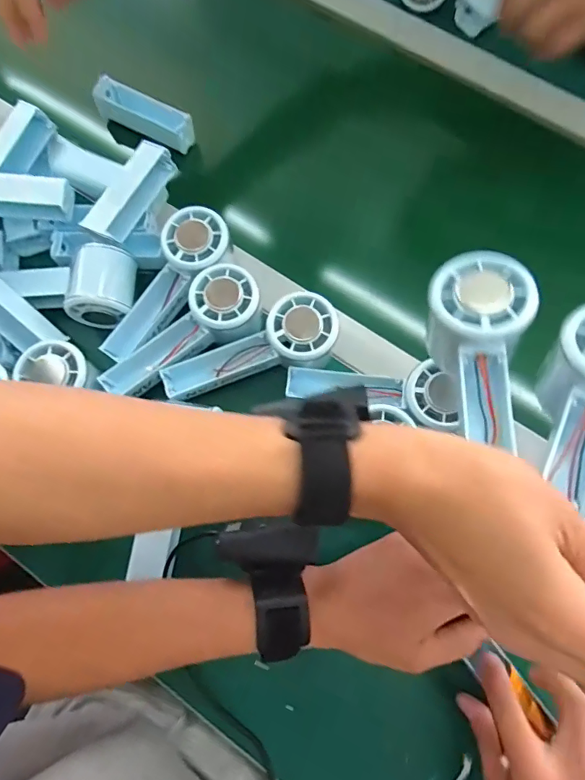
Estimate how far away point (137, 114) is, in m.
0.47
